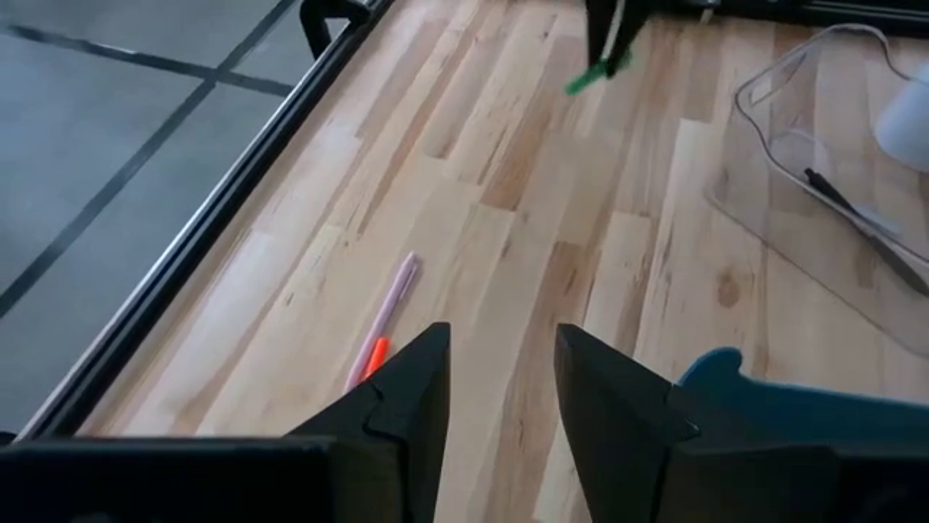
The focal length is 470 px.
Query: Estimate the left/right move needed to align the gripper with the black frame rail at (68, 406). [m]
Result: Something like 0.331 m to the left.
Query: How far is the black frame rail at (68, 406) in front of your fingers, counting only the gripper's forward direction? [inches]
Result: Approx. 8.5 in.
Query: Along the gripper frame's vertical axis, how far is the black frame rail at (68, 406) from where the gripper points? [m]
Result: Go 0.178 m down.
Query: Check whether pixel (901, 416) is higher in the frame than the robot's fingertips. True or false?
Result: False.
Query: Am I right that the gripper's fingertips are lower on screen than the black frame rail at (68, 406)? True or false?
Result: False.
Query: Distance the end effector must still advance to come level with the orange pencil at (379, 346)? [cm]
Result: Approx. 24.3 cm.
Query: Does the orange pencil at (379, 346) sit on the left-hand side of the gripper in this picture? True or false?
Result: True.
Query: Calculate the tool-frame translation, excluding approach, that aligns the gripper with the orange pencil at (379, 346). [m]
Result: Go 0.083 m to the left and 0.138 m down.
